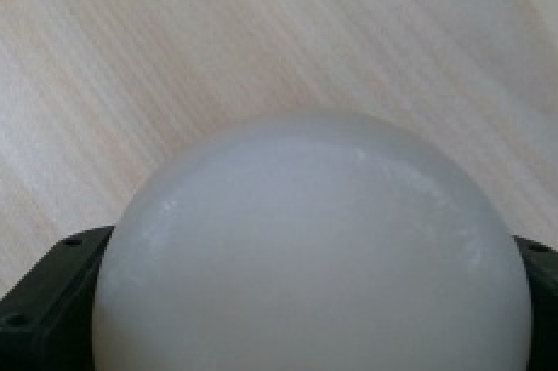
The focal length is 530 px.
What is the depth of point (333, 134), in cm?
7.5
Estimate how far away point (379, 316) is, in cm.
7.2
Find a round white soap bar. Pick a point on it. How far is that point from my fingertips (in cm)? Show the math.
Where the fingertips would meet: at (285, 251), depth ≈ 11.2 cm
Round white soap bar: at (311, 343), depth ≈ 7.2 cm
Ahead = object depth − fingertip depth = 7.2 − 11.2 = -4.0 cm
Right of the fingertips ≈ 0.0 cm
Down from the fingertips ≈ 1.0 cm
Total distance = √(ahead² + right² + down²) = √((-4.0)² + 0.0² + 1.0²) = 4.1 cm
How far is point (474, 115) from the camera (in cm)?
14.3
